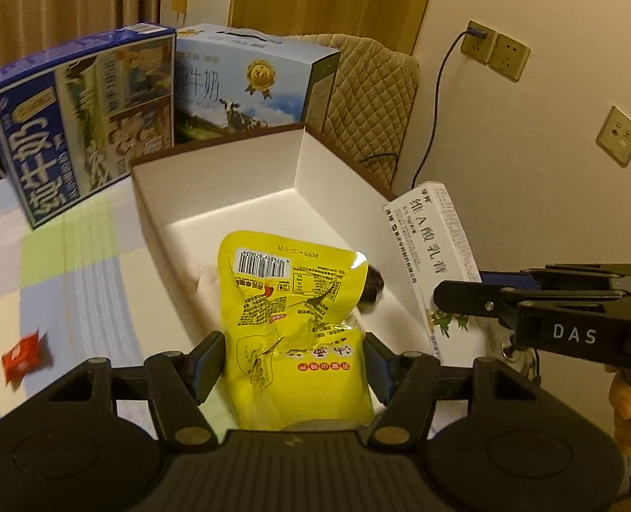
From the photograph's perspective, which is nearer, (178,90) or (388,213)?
(388,213)

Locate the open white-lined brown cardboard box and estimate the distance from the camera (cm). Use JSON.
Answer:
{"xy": [219, 186], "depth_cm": 42.7}

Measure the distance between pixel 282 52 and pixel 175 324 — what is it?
0.372 meters

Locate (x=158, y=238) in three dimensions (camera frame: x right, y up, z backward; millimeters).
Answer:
(-134, 15, -271)

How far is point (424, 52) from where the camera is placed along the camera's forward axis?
2.330ft

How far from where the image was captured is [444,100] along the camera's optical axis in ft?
2.388

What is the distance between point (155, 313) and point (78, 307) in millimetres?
95

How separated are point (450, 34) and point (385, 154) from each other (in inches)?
14.17

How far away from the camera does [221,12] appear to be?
50.9 centimetres

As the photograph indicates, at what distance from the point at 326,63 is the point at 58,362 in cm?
50.5

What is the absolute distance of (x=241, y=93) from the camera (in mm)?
452

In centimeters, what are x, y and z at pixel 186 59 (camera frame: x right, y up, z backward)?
(-19.3, 30.3, -43.5)

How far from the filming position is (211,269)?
326mm

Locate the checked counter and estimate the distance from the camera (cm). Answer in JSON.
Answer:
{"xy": [51, 263], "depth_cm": 33.7}

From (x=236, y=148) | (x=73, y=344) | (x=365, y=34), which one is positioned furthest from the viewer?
(x=365, y=34)

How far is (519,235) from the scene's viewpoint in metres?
0.694

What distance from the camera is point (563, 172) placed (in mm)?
549

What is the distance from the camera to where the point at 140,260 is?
377mm

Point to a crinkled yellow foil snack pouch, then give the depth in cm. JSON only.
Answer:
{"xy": [297, 327], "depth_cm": 14.5}
